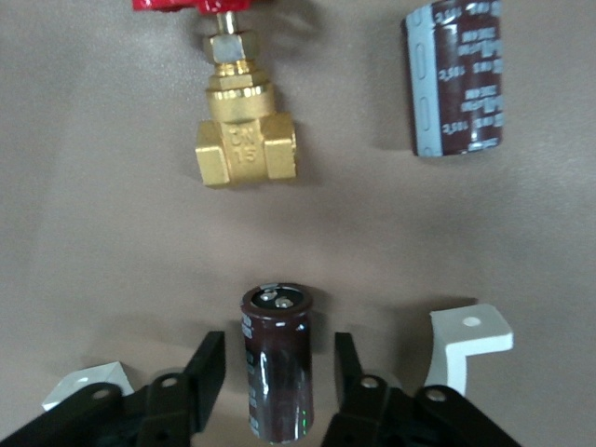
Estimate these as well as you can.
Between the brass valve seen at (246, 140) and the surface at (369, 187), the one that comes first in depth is the brass valve seen at (246, 140).
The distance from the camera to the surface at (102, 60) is 14 cm.
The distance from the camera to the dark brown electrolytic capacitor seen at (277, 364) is 14 cm.
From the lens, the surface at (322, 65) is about 14 cm away.
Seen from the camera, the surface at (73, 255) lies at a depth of 16 cm.
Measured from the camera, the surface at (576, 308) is 16 cm away.
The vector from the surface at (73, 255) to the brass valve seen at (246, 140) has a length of 10 cm.
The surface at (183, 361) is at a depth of 18 cm.
